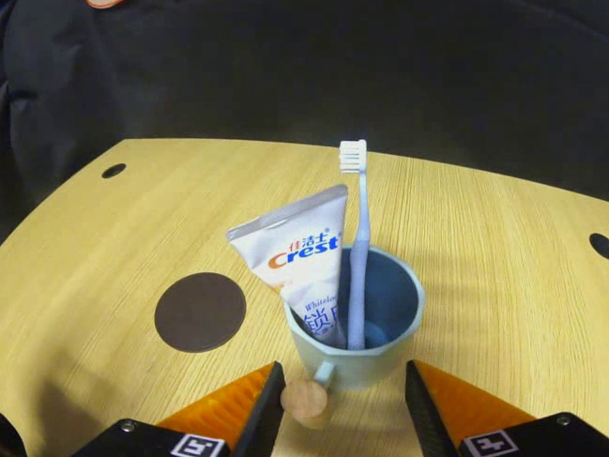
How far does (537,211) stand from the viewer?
0.33m

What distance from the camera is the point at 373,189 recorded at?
0.39 meters

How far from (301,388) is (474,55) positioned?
1.308 feet

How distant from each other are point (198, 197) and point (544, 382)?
1.552ft

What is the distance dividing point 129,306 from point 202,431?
24.3cm

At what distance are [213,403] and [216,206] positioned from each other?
12.61 inches

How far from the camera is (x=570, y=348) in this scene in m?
0.17

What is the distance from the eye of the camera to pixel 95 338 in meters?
0.24

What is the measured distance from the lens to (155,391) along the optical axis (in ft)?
0.64

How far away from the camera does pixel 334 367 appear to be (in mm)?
144

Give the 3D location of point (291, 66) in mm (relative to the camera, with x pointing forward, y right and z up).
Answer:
(370, -26, 259)

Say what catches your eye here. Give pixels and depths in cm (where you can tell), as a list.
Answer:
- toothbrush (356, 249)
- cup (368, 365): 14.3 cm

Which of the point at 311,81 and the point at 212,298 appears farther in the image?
the point at 311,81

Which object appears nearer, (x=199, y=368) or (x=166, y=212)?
(x=199, y=368)

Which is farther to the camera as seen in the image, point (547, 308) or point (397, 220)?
point (397, 220)

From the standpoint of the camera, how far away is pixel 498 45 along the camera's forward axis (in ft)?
0.76

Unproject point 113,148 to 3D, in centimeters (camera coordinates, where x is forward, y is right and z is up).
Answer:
(64.4, -50.4, 23.5)

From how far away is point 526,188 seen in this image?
14.57 inches
